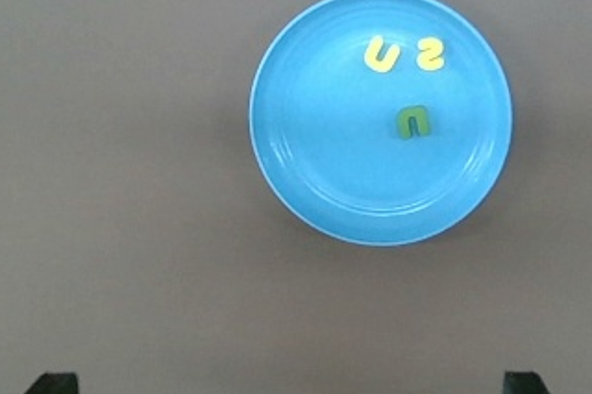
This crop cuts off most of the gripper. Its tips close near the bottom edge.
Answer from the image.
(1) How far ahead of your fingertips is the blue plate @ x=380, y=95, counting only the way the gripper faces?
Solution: Approximately 40 centimeters.
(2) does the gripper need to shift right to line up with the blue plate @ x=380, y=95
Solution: Yes.
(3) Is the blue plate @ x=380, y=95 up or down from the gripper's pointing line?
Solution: Up.
